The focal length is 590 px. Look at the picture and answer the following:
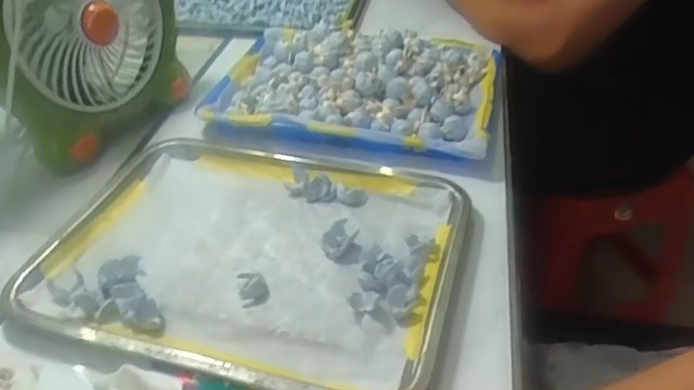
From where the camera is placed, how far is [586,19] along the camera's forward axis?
31.21 inches

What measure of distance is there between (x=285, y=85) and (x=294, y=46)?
67 millimetres

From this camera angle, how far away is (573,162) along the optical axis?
1005mm

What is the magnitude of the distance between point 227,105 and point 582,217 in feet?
2.377

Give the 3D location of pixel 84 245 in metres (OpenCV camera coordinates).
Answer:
(-0.233, 0.045, 0.526)

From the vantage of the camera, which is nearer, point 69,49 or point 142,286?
point 142,286

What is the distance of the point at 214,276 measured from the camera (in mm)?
499

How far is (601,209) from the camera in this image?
109.6 centimetres

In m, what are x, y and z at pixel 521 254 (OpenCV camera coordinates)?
(0.343, 0.116, 1.152)

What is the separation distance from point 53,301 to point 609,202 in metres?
0.948

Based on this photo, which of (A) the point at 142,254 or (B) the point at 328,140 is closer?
(A) the point at 142,254

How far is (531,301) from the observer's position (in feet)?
4.175

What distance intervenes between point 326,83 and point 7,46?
0.324 metres

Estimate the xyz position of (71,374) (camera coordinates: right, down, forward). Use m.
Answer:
(-0.195, 0.127, 0.424)

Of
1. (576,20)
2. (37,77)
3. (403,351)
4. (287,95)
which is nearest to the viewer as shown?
(403,351)

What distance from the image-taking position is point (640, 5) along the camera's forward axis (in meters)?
0.810

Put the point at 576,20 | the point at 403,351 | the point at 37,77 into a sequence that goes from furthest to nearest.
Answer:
the point at 576,20
the point at 37,77
the point at 403,351

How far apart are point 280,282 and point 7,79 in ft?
1.108

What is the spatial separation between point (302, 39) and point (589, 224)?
689 mm

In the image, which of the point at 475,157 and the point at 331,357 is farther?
the point at 475,157

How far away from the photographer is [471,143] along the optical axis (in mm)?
599

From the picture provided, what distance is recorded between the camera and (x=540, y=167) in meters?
0.981

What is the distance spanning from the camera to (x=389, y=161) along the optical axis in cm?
60.9
